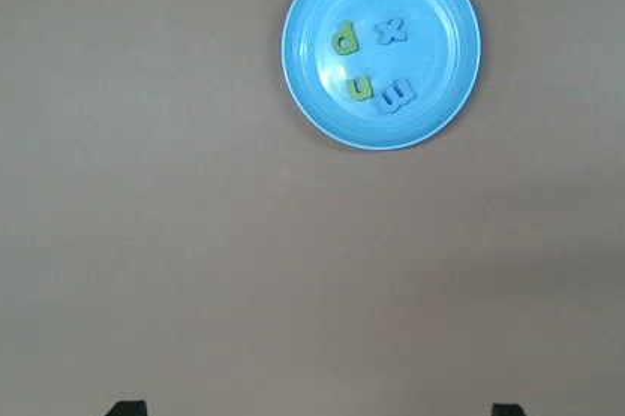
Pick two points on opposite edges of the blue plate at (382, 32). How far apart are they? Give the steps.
True size ≈ 19.9 cm
Edges: (282, 47), (480, 47)
Size in pixels = 480 - 282 = 198 px
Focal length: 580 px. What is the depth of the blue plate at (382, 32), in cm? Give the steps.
Depth = focal length × true size / size in pixels = 580 × 19.9 / 198 = 58.3 cm
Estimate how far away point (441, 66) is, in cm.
60.1
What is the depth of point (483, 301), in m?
0.642
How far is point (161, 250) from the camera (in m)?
0.648
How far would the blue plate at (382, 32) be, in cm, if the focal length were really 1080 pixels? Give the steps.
Depth = focal length × true size / size in pixels = 1080 × 19.9 / 198 = 108.5 cm
